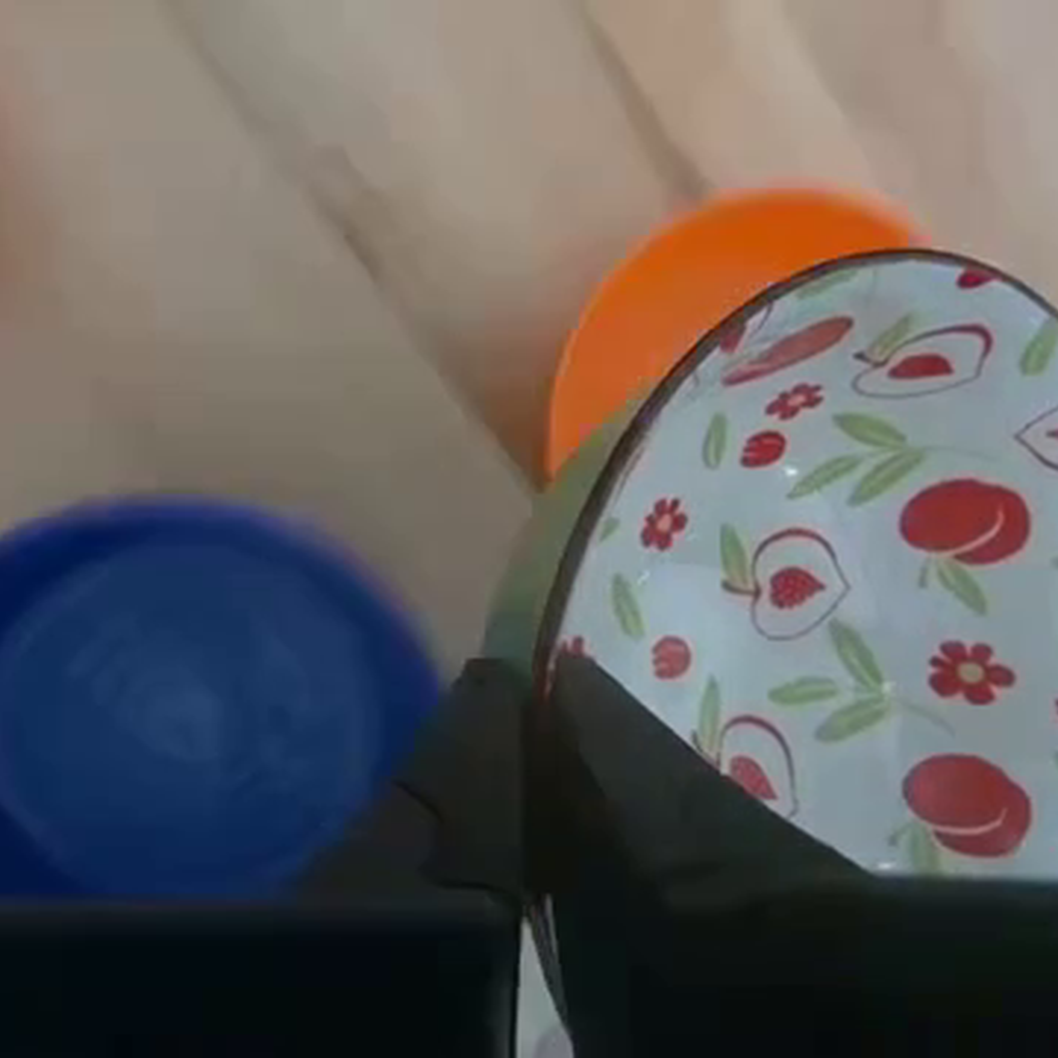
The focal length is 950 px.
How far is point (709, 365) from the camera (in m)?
0.117
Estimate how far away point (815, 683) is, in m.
0.151
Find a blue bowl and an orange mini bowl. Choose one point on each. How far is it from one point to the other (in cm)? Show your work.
Blue bowl: at (139, 700), depth ≈ 22.2 cm
Orange mini bowl: at (753, 236), depth ≈ 24.4 cm
Gap across the image ≈ 19.0 cm
Depth gap = 24.4 - 22.2 = 2.2 cm
Distance = √(gap across the image² + depth gap²) = √(19.0² + 2.2²) = 19.1 cm
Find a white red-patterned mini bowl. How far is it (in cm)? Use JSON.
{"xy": [865, 574], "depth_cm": 15.1}
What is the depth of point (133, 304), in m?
0.219
